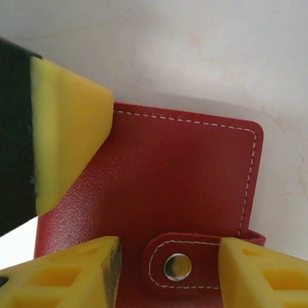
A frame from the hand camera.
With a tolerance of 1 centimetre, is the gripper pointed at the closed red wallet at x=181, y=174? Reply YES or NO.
NO.
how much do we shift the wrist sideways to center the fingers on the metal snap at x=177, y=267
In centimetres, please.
Looks like 0.3 centimetres to the right.
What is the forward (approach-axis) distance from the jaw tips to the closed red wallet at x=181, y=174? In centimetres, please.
That'd be 1.1 centimetres.
